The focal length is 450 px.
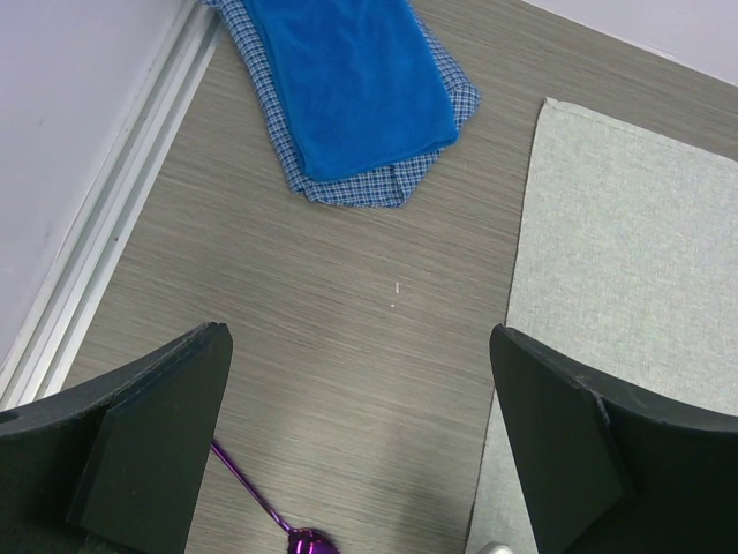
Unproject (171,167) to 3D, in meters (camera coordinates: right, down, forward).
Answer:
(-0.184, -0.103, 0.416)

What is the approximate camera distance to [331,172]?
40.9 centimetres

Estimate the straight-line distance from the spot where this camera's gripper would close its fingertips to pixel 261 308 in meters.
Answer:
0.272

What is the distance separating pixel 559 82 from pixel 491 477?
420 mm

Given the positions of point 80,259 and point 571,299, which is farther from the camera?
point 571,299

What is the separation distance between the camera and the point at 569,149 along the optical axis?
1.585 feet

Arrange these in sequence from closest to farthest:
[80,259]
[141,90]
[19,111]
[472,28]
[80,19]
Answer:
1. [19,111]
2. [80,19]
3. [80,259]
4. [141,90]
5. [472,28]

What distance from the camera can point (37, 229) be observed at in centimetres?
37.0

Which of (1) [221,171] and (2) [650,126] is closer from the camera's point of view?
(1) [221,171]

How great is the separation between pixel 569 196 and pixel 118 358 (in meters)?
0.457

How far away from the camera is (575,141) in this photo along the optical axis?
1.596 ft

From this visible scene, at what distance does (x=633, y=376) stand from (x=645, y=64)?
1.184ft

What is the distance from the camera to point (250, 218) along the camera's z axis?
0.418 meters

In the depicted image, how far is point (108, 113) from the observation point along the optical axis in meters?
0.409

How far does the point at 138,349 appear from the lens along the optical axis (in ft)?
1.256

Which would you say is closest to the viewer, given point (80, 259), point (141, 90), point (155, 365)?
point (155, 365)

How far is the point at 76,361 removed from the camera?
1.226ft

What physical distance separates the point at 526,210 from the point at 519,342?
368 millimetres

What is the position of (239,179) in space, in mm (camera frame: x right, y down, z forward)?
(-123, -94, 424)

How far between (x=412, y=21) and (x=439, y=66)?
0.052 metres

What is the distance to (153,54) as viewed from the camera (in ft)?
1.451

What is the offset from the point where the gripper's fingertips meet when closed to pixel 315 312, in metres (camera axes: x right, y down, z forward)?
(-0.046, 0.011, 0.261)

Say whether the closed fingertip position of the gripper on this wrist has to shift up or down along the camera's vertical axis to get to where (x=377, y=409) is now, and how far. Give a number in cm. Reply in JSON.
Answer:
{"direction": "down", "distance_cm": 9.7}

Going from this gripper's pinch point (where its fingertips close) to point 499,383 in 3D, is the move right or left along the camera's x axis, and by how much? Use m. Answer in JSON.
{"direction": "right", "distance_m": 0.044}

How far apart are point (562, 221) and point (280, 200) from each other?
11.23 inches

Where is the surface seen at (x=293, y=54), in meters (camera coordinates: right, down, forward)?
(-0.071, -0.209, 0.419)

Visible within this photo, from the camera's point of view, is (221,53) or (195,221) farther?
(221,53)
